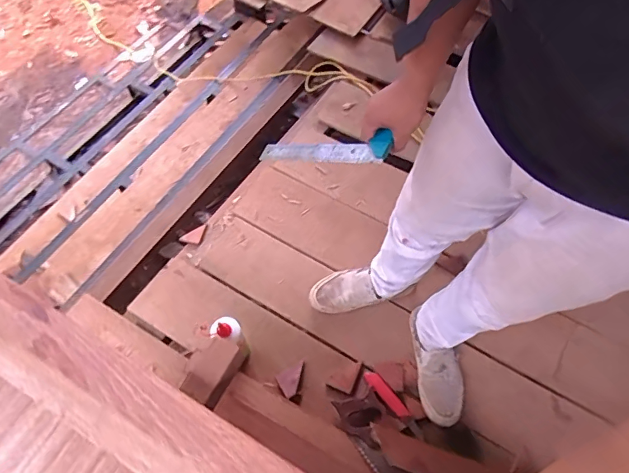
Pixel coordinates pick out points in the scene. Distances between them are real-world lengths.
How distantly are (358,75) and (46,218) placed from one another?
4.279ft

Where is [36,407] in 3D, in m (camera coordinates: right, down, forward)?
(-0.376, 0.231, 0.606)

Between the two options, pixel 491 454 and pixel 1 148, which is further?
pixel 1 148

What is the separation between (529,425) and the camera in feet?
3.429

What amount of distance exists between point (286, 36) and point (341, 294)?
1.434 metres

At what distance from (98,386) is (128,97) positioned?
2.092 meters

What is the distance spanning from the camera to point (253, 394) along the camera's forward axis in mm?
1058

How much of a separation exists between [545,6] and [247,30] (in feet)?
7.249

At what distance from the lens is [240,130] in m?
1.627

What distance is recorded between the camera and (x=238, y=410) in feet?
3.390

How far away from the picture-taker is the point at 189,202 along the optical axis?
1.452m

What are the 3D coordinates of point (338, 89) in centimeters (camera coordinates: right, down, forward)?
(8.1, -49.9, 152.8)

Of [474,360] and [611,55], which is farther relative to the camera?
[474,360]

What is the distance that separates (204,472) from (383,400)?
0.606m

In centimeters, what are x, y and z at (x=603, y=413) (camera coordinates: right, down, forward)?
(66.5, 40.8, 103.0)

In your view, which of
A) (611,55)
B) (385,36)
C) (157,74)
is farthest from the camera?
(157,74)

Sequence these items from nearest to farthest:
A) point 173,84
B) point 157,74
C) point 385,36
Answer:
point 385,36, point 173,84, point 157,74

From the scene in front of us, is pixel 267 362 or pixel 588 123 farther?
pixel 267 362

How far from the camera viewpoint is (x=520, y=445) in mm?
1021

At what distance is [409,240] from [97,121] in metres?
1.990

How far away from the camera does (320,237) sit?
1.297m

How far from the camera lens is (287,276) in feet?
4.091

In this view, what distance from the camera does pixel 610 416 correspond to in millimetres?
1024
